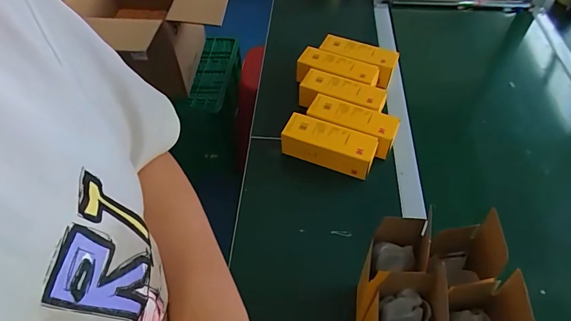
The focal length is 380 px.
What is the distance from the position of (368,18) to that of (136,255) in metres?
1.130

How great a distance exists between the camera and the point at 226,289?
0.294 m

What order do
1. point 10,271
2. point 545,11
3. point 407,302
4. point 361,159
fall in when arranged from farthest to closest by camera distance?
1. point 545,11
2. point 361,159
3. point 407,302
4. point 10,271

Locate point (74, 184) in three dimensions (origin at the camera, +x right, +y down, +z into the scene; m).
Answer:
(-0.100, 0.011, 0.180)

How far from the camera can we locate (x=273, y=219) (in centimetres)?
98.6

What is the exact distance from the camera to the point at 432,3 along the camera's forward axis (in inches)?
43.85

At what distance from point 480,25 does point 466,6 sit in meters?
0.093

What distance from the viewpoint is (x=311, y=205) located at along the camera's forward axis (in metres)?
0.948

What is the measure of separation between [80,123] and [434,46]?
1266 millimetres

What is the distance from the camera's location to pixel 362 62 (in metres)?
0.852

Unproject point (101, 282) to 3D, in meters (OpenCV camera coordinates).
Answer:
(-0.083, 0.055, 0.170)

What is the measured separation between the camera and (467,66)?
1290 mm

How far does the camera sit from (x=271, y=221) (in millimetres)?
986

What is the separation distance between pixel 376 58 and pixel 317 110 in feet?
0.693

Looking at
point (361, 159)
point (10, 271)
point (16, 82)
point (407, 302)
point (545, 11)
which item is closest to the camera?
point (10, 271)

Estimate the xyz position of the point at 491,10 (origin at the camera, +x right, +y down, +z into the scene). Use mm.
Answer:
(607, -442, 1114)

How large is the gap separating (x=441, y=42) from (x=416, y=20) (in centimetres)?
13.5

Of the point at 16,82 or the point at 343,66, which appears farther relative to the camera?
the point at 343,66

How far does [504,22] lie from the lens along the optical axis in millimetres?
1138

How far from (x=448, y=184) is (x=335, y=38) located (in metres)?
0.437

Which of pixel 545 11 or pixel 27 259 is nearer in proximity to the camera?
pixel 27 259

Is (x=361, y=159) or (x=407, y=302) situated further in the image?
(x=361, y=159)

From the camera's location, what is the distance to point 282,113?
111.5 centimetres
